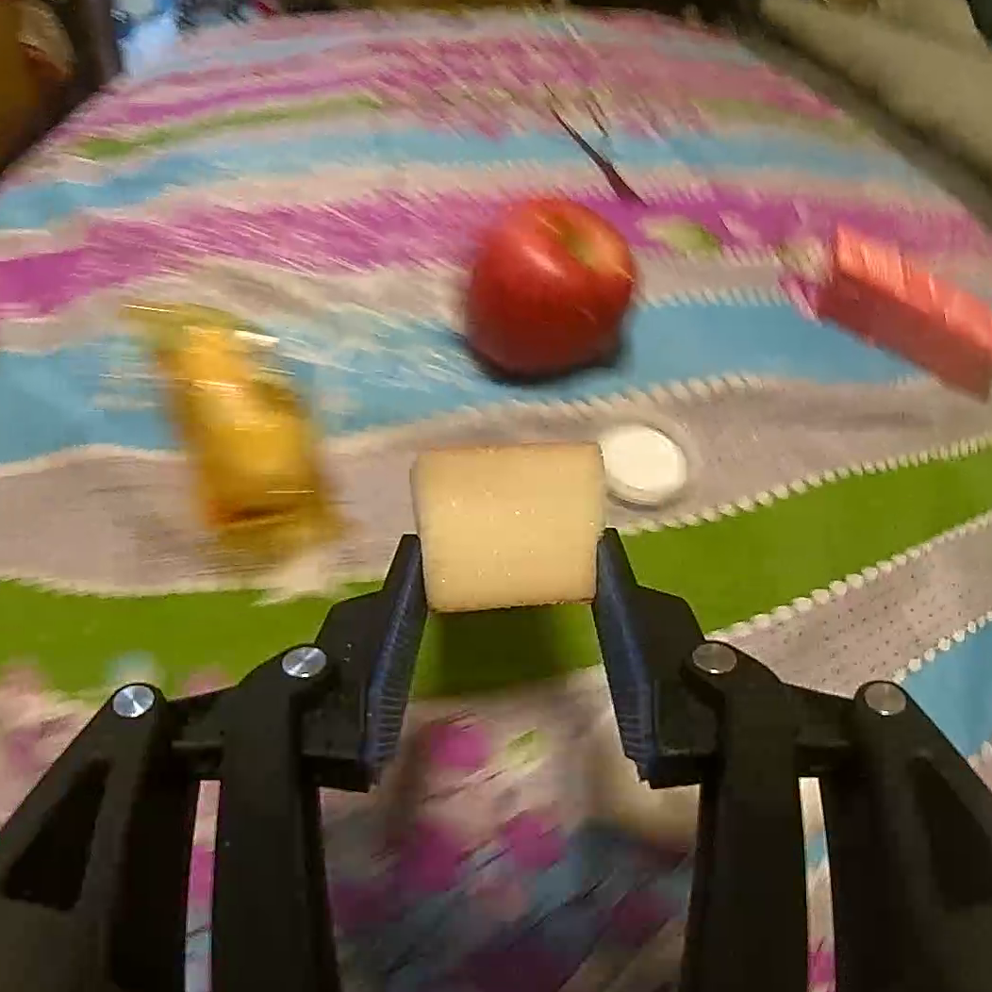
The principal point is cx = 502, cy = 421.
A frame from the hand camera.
### Report the vector from the camera to the small white round lid as three numbers in mm, with axes x right, y down, z forward.
(51, 20, 218)

### Compute the position of the red apple relative to the camera in mm. Axis convention: x right, y down, z forward.
(15, -50, 226)

